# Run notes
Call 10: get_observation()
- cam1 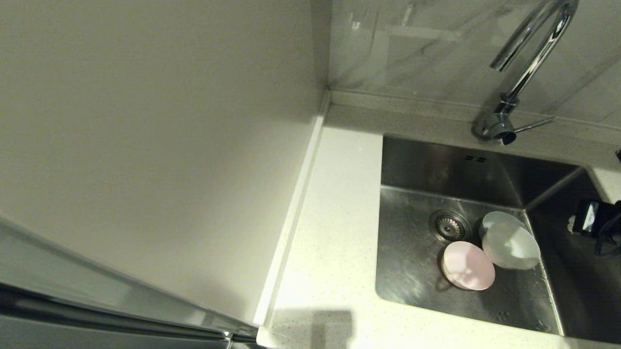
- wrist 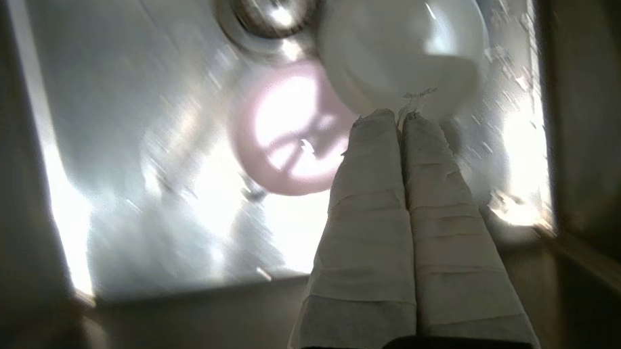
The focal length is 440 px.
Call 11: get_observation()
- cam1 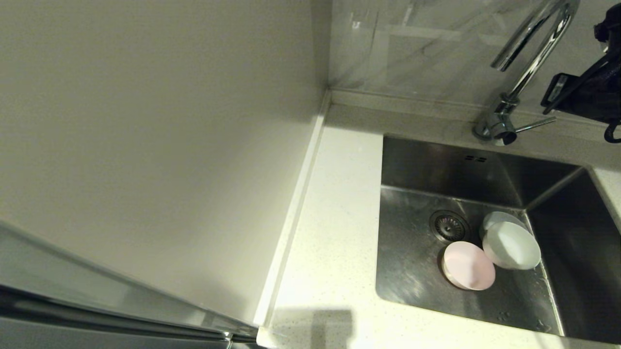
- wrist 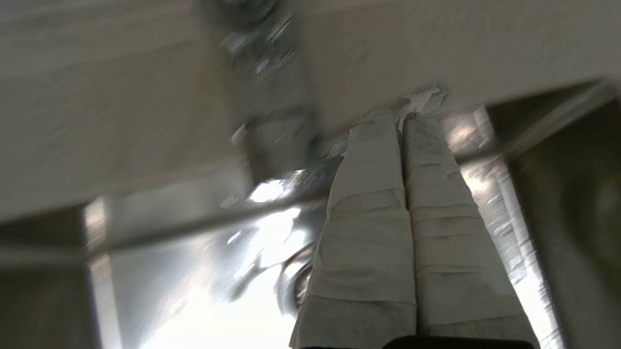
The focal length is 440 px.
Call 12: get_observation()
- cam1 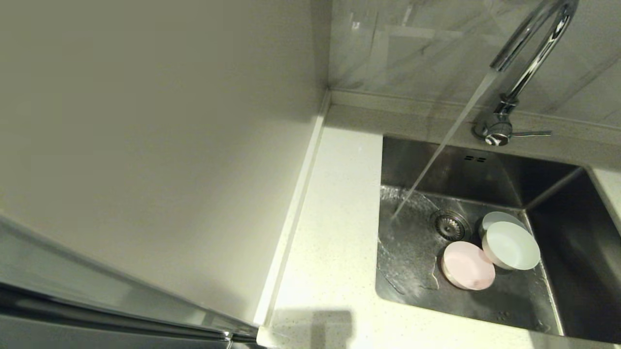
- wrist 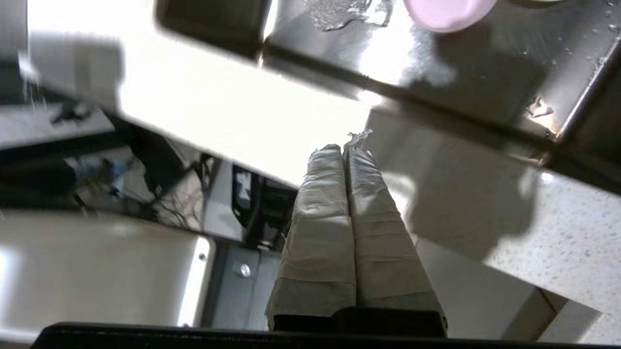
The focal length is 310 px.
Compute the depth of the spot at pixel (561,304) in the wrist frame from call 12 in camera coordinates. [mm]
296 mm
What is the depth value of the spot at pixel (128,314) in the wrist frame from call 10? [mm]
412 mm
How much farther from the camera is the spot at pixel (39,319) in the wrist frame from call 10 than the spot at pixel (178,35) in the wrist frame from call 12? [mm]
89 mm
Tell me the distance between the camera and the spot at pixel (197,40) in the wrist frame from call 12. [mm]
326 mm
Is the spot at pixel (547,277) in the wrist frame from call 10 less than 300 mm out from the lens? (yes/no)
No
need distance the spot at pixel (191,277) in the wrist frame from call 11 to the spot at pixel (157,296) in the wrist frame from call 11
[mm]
40 mm
